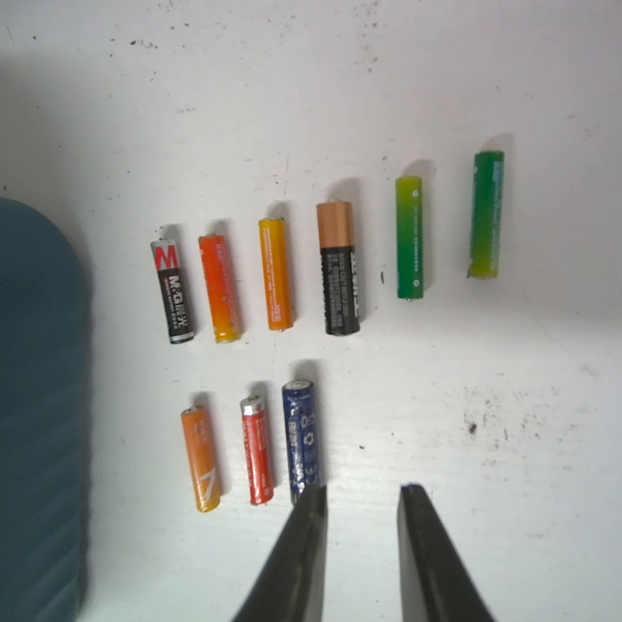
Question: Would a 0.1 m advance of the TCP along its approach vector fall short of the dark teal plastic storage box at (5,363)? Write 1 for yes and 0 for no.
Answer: 0

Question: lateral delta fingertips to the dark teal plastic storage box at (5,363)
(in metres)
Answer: Left 0.117 m

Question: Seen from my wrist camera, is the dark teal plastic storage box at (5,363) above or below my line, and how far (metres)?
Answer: Up 0.011 m

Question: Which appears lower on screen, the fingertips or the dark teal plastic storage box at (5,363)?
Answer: The fingertips

